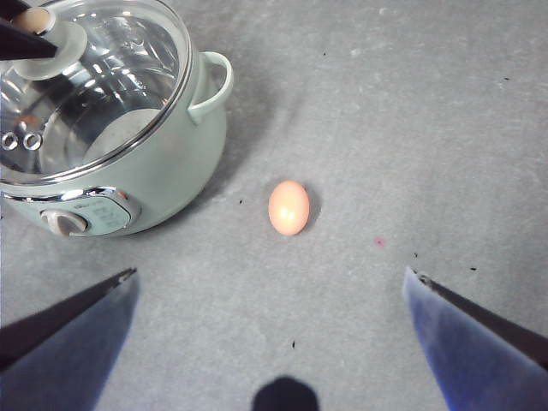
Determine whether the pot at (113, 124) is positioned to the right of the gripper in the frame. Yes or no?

no

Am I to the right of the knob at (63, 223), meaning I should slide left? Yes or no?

yes

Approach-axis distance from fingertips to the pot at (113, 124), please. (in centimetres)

Approx. 36.9 cm.

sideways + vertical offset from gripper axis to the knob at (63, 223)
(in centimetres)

It's 19.6 cm to the left and 7.1 cm down in the gripper's frame.

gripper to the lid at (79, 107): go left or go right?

Going by the photo, left.

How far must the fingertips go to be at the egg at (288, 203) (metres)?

roughly 0.255 m

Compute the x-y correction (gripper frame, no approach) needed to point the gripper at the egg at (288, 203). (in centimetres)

Aligning the claw with the egg at (288, 203) in gripper coordinates takes 0.8 cm to the right and 6.7 cm down.

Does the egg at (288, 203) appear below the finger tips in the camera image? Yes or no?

No.

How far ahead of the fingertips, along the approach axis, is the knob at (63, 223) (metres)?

Something like 0.207 m.

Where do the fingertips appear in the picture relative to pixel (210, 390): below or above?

The fingertips appear above pixel (210, 390) in the picture.

